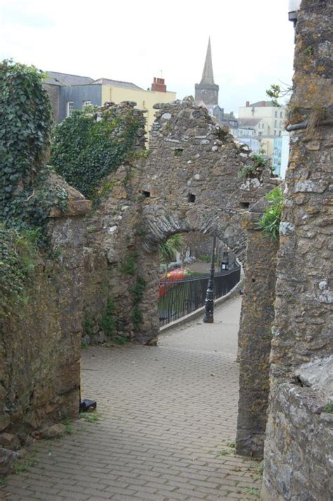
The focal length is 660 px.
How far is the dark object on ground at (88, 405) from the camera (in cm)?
840.2
